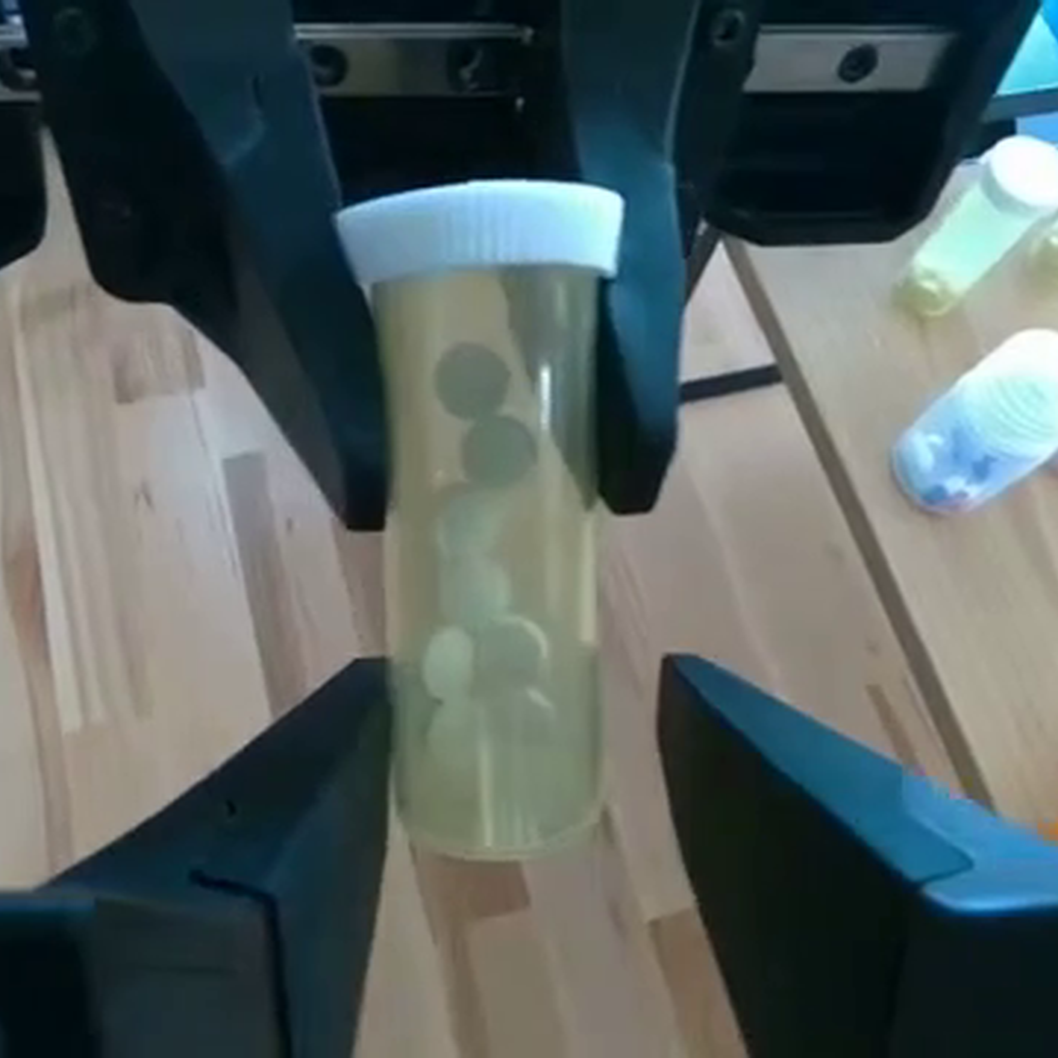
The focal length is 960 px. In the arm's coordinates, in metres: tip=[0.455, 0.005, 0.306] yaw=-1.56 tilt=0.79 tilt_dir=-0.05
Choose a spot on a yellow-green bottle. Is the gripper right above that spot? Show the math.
Yellow-green bottle: pixel (492, 559)
Going straight down, the gripper lands at: (543, 689)
Gap right in the picture ≈ -0.008 m
Gap up in the picture ≈ 0.006 m
Picture right, in the arm's axes = (cos(yaw), sin(yaw)) = (cos(-1.56), sin(-1.56)) = (0.011, -1.000)
Picture up, in the arm's axes = (-sin(yaw), cos(yaw)) = (1.000, 0.011)
Move = gap right × picture right + gap up × picture up = -0.008 × (0.011, -1.000) + 0.006 × (1.000, 0.011) = (0.006, 0.008) m
Target = tip + move = (0.455, 0.005) + (0.006, 0.008) = (0.461, 0.013) m
Length of the move = √(0.006² + 0.008²) = 0.010 m
Lined up (within 0.02 m)? 0.010 < 0.02, so yes
